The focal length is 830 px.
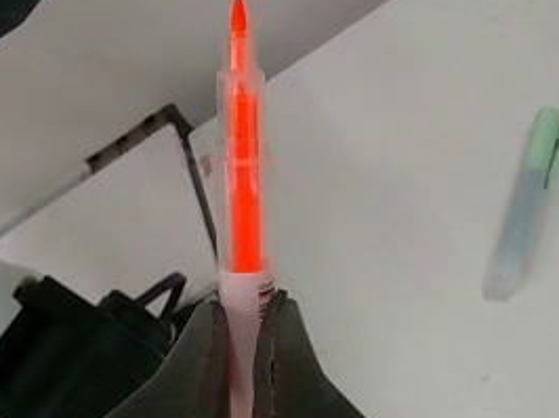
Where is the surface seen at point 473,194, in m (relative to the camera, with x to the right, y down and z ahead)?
(0.114, -0.009, 0.489)

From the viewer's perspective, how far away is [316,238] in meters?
0.534

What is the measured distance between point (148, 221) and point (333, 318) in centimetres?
20.2

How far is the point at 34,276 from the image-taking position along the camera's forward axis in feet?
1.320

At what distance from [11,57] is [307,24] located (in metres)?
0.238

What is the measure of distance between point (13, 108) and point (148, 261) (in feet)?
0.603

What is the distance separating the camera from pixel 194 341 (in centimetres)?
11.9

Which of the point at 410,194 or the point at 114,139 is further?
the point at 114,139

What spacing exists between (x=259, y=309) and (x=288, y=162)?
1.504ft

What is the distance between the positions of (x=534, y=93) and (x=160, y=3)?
0.976 ft

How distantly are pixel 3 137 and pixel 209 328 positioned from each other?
61.0 cm

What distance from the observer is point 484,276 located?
451 mm

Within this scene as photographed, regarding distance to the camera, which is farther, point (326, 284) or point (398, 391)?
point (326, 284)

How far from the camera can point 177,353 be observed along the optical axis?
115mm

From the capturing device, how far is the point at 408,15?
621 mm

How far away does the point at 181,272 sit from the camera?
0.579 meters

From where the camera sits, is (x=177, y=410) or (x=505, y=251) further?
(x=505, y=251)

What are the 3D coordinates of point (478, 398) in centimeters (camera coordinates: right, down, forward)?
(9.9, 9.4, 41.1)

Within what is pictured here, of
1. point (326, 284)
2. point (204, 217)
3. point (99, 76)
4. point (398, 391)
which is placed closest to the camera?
point (398, 391)

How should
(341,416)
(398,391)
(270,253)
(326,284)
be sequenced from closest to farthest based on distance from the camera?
1. (341,416)
2. (398,391)
3. (326,284)
4. (270,253)

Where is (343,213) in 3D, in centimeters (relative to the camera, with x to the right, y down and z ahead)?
(4.1, 0.3, 53.5)

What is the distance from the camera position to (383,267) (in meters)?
0.492

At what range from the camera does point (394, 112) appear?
1.856 feet
